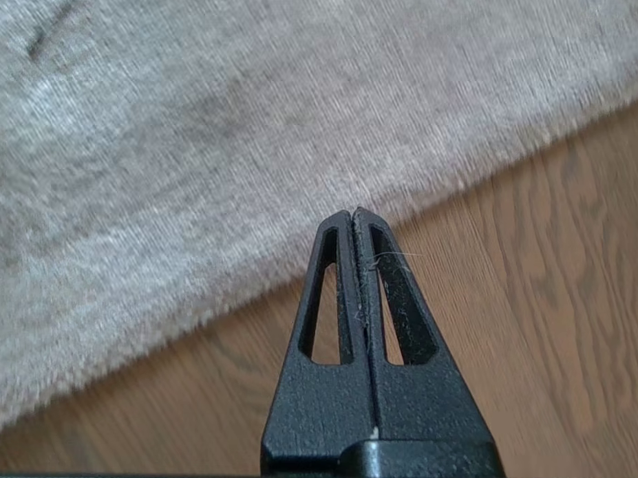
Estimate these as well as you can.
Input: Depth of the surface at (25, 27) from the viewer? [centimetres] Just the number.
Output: 32.0
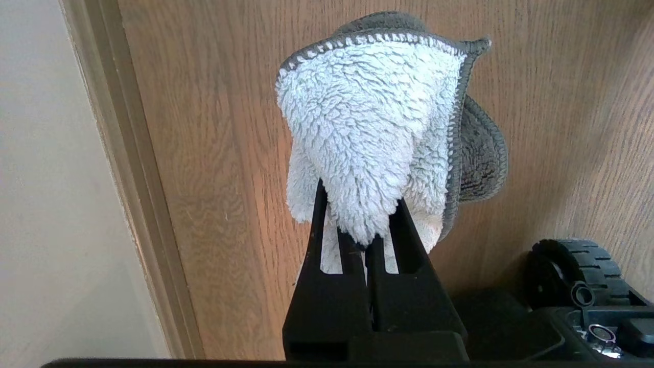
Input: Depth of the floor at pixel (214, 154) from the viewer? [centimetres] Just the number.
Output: 47.1
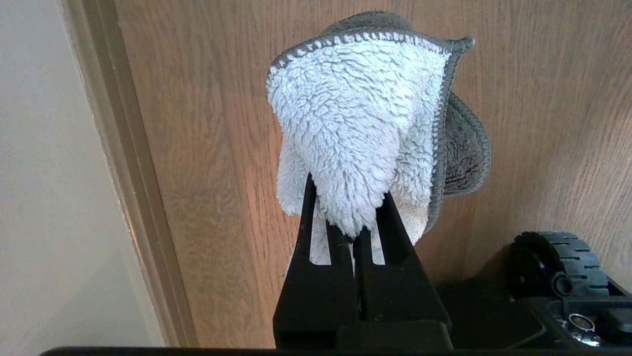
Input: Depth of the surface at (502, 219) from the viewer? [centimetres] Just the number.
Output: 51.7
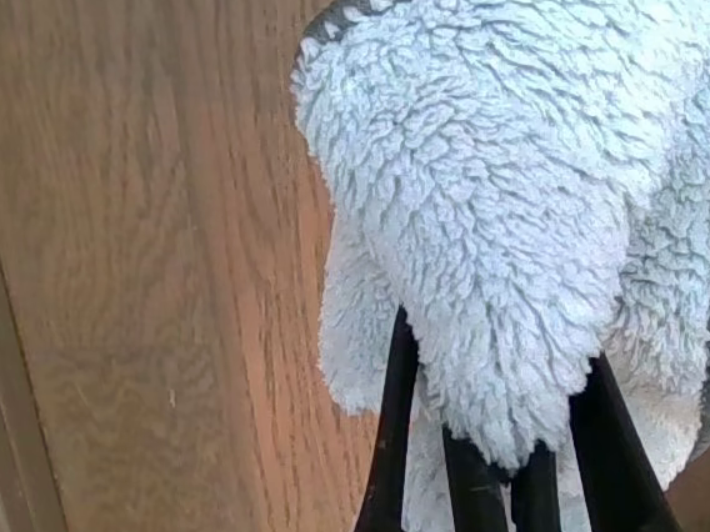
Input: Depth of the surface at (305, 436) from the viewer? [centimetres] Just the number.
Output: 52.3
